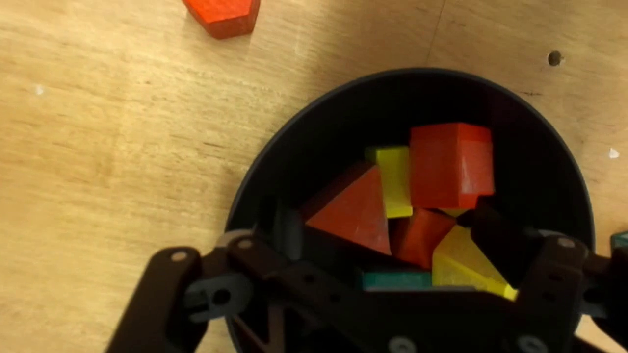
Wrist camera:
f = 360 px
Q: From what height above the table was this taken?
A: approximately 212mm
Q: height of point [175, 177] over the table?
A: approximately 0mm
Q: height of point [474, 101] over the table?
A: approximately 54mm
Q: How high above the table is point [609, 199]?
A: approximately 0mm
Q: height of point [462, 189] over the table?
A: approximately 55mm
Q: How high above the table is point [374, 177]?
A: approximately 39mm
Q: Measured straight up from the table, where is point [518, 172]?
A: approximately 38mm
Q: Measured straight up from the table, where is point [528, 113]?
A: approximately 65mm
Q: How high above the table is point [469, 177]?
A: approximately 53mm
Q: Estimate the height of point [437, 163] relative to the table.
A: approximately 43mm
